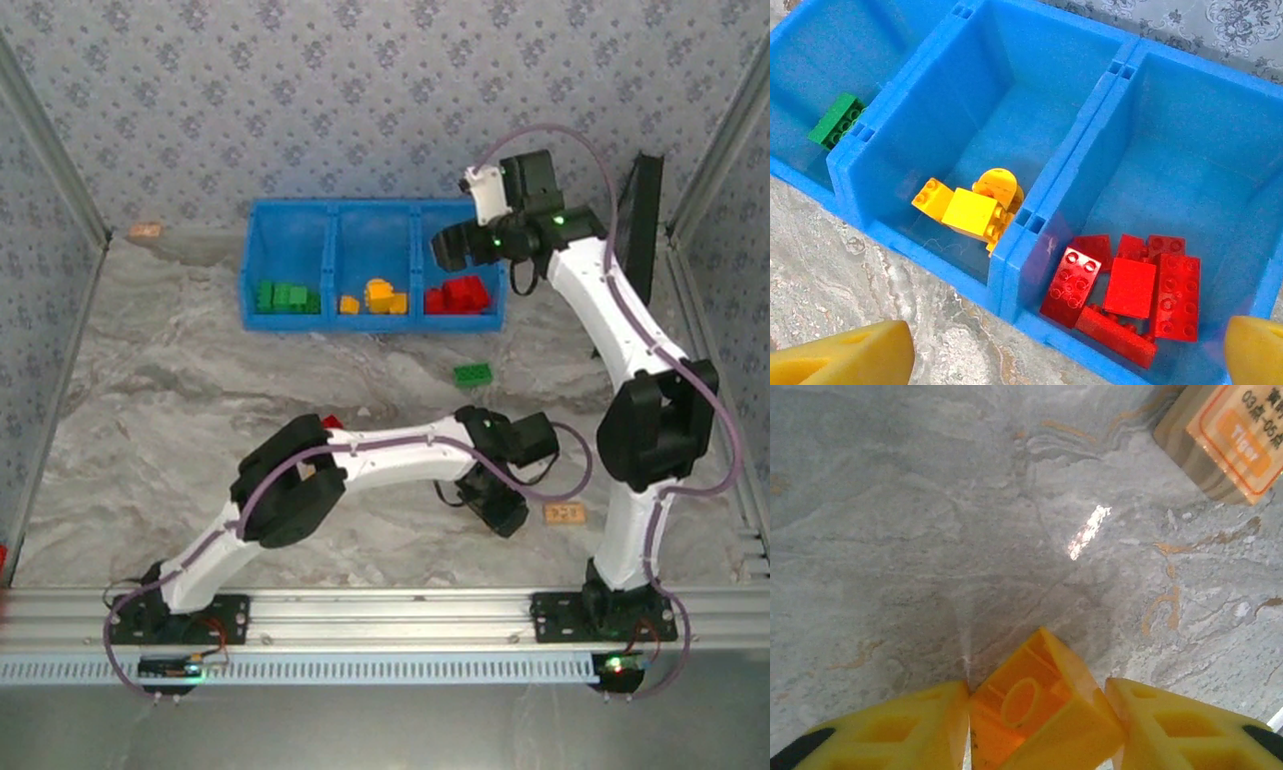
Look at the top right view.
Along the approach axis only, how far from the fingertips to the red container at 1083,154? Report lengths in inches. 6.8 inches
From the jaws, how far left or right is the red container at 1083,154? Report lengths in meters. right 0.012 meters
